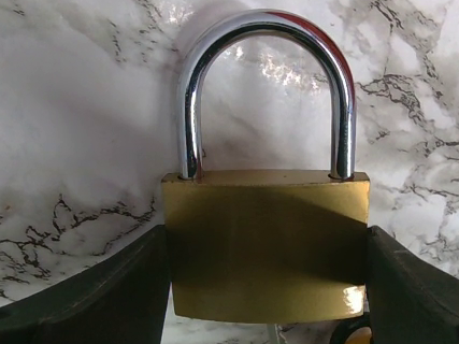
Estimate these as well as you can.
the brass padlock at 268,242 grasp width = 5 centimeters
